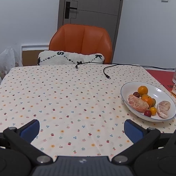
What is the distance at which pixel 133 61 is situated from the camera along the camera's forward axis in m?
1.56

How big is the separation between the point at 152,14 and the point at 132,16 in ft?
1.28

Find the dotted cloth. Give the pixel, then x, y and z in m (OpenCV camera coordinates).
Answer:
(57, 98), at (-0.095, 0.034, 0.404)

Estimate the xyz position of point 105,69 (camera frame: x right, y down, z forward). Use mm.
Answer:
(87, -93, 648)

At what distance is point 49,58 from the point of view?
88.1 centimetres

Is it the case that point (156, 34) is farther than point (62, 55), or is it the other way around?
point (156, 34)

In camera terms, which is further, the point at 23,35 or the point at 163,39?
the point at 23,35

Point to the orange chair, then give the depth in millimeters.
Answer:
(82, 42), 1002 millimeters

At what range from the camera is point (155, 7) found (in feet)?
3.47

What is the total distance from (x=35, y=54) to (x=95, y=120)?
1528mm

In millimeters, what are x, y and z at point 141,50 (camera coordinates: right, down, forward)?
(615, -429, 1396)

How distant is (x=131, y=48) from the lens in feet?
5.14

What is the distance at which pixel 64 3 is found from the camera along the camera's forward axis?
4.699 feet

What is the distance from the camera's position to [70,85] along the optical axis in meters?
0.48

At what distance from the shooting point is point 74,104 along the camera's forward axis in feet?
1.28

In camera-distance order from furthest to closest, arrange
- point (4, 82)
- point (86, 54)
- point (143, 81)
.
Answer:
1. point (86, 54)
2. point (143, 81)
3. point (4, 82)

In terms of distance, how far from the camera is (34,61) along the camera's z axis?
5.343ft

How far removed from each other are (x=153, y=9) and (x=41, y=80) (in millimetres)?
1331

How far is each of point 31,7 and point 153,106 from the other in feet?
5.63
